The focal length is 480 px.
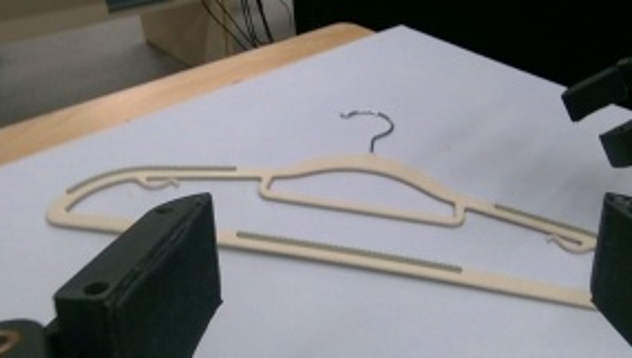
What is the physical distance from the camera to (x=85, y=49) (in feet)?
6.724

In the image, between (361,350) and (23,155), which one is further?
(23,155)

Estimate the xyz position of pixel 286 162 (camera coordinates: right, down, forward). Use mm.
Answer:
(-23, -13, 399)

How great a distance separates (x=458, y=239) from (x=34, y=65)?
203.2 cm

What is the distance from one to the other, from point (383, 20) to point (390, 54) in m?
0.925

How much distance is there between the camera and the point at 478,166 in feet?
1.314

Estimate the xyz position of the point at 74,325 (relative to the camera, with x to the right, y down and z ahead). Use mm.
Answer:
(-32, 20, 66)

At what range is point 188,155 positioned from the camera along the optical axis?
0.404 meters

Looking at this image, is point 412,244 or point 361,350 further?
point 412,244

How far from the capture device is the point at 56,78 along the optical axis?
184.3cm

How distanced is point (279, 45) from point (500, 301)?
47.1 centimetres

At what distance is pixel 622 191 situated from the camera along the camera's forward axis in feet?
1.226

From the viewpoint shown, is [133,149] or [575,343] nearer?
[575,343]

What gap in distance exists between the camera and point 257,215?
347 mm

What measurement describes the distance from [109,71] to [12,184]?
1.679 m

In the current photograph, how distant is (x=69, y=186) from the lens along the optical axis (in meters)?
0.369

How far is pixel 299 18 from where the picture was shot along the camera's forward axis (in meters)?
1.569

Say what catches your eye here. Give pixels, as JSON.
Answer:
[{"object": "hanger", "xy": [363, 164]}]
